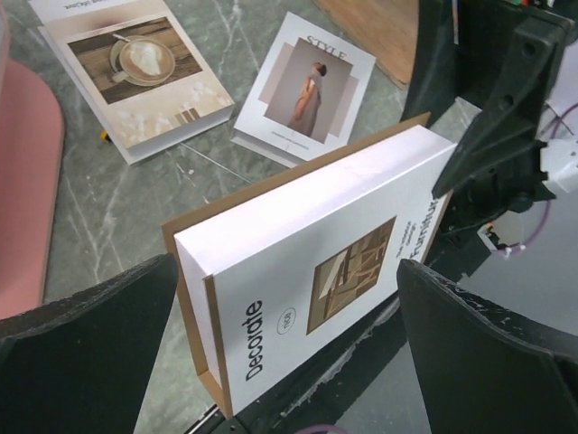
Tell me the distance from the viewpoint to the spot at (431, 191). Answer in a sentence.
The spot at (431, 191) lies at roughly 28.0 cm from the camera.

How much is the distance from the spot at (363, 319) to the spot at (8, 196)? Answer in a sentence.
The Euclidean distance from the spot at (363, 319) to the spot at (8, 196) measures 46.8 cm.

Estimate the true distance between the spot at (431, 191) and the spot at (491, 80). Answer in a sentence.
distance from the spot at (431, 191) to the spot at (491, 80) is roughly 8.9 cm

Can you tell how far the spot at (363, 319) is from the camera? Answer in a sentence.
The scene depth at the spot at (363, 319) is 54.9 cm.

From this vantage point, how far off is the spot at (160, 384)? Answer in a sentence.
The spot at (160, 384) lies at roughly 46.9 cm from the camera.

